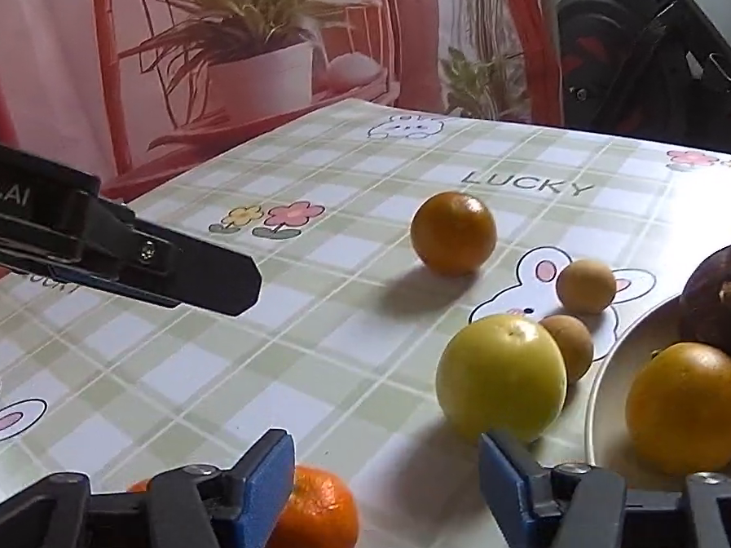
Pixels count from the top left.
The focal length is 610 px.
1. Looking at the gripper camera image, is the small orange fruit at pixel column 452, row 230 narrower than 2 cm? Yes or no?
No.
2. With the small orange fruit at pixel column 452, row 230 as the fixed target, is the yellow-green fruit at pixel column 502, row 377 moved down or up in the image?
Up.
3. Should the yellow-green fruit at pixel column 502, row 377 be slid right or left to be centred horizontally, assuming the camera doesn't move?
Left.
4. When the yellow-green fruit at pixel column 502, row 377 is the comparison point, does the small orange fruit at pixel column 452, row 230 sit closer to the camera or farther from it?
Farther.
